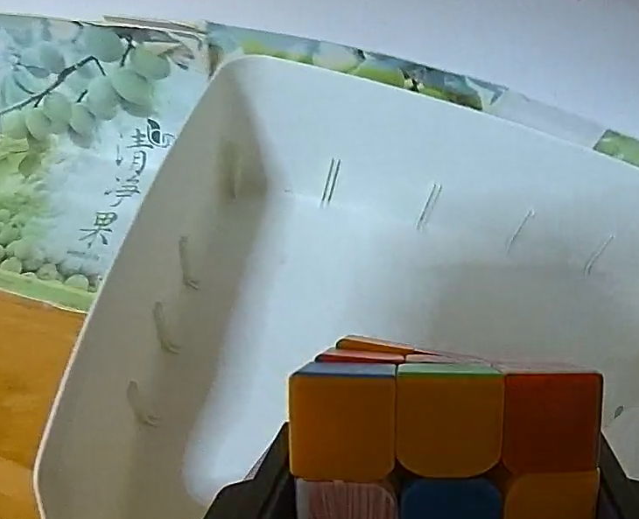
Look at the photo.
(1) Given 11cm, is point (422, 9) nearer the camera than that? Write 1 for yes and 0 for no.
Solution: 0
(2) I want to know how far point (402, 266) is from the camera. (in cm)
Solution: 30cm
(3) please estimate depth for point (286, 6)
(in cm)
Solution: 24cm
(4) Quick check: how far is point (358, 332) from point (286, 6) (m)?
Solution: 0.16m
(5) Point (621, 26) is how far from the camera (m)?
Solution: 0.21m
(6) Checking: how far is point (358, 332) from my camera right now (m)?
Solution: 0.27m
